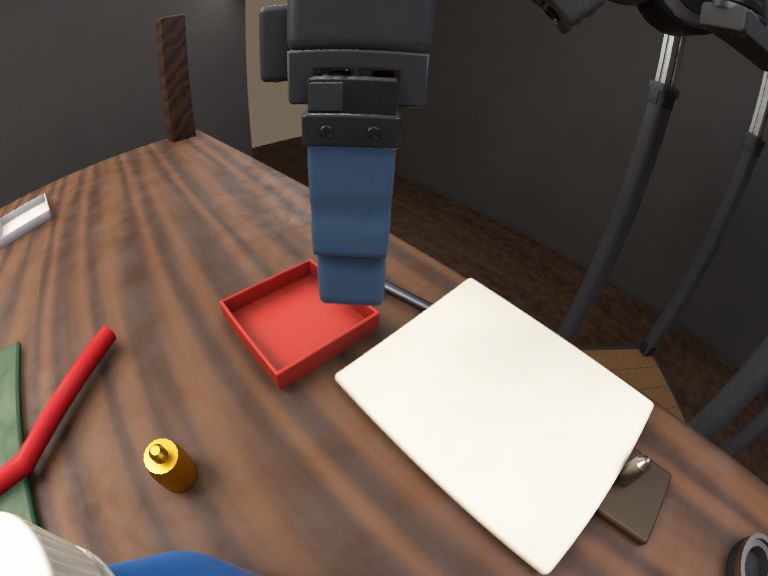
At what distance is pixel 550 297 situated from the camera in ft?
4.901

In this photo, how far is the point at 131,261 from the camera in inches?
12.53

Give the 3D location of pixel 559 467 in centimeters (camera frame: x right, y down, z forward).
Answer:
(10.0, 10.3, 16.8)

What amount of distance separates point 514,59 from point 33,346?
201.5cm

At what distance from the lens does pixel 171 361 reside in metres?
0.228

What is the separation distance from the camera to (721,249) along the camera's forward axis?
1.086 m

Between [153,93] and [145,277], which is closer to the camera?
[145,277]

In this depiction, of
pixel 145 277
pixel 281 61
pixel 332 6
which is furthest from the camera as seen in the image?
pixel 145 277

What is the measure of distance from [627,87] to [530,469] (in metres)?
1.710

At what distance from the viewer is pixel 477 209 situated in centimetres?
208.8

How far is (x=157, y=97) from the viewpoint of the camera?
116.1 cm

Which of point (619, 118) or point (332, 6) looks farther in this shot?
point (619, 118)

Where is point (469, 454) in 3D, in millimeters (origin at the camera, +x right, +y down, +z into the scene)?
(48, 94, 181)

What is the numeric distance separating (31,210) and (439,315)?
0.739m

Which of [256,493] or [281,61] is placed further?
[256,493]

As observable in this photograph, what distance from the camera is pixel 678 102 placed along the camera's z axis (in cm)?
99.3

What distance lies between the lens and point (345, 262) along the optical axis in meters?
0.142

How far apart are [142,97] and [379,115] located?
1.625 metres

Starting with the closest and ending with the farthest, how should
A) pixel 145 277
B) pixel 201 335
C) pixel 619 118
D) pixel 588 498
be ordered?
pixel 588 498
pixel 201 335
pixel 145 277
pixel 619 118

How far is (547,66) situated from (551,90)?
0.125 m

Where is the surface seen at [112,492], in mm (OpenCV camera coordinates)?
(-164, 124, 145)

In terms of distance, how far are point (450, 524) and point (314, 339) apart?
0.157 metres

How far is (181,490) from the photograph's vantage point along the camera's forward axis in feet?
0.508
